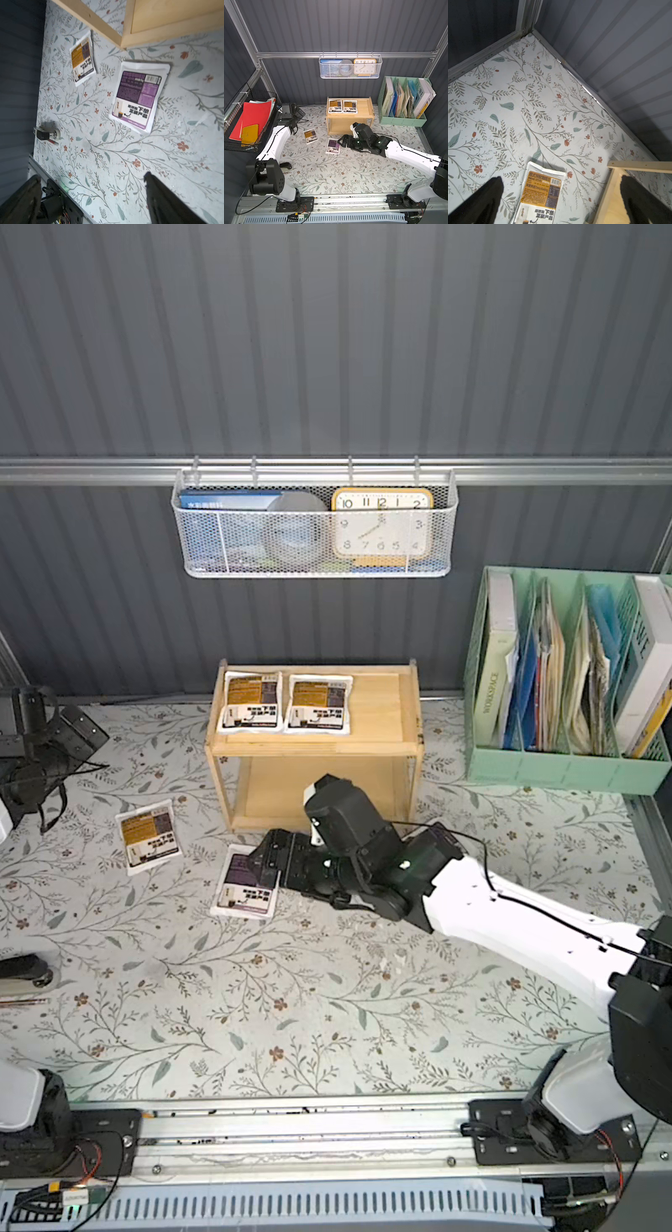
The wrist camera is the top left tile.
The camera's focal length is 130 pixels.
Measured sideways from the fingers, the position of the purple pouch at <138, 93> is 3.3in right.
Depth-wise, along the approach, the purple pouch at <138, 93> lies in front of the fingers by 6.7in.
